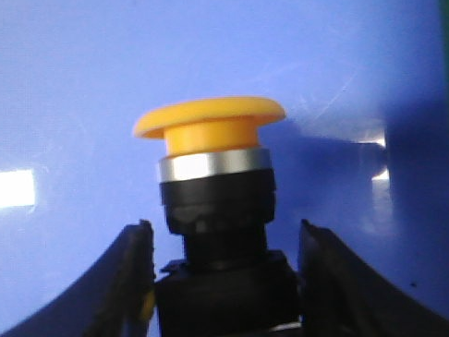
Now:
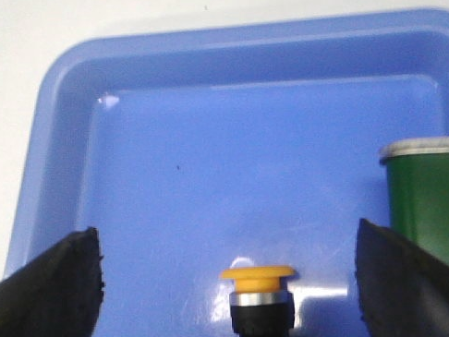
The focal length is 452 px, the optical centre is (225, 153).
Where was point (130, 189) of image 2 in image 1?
[4, 47]
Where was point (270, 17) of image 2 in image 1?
out of view
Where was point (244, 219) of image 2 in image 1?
[183, 71]
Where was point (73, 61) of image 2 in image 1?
out of view
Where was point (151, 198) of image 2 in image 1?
[38, 56]
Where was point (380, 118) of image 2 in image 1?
out of view
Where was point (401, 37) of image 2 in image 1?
out of view
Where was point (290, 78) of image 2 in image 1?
out of view
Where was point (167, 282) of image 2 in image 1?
[81, 180]
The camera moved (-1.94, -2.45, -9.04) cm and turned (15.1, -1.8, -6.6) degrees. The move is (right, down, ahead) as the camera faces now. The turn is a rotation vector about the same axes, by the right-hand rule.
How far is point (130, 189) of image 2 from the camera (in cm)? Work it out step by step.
Same point in image 1: (4, 47)
Lens distortion: small
Without the rotation = (4, 47) rotated by (-15.1, 1.8, 6.6) degrees = (34, 146)
Parallax in x = 34 − 130 = -96 px
Pixels from centre = 34 − 225 = -191 px
Depth = (focal length × move right − pixels from centre × move ahead) / parallax = (452 × (-1.94) − (-191) × (-9.04)) / (-96) = (-876.88 − 1726.64) / (-96) = -2603.52 / (-96) = 27.1 cm
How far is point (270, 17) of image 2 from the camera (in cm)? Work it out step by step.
Same point in image 1: out of view, so can't triangulate
Estimated depth ≈ 28.5 cm
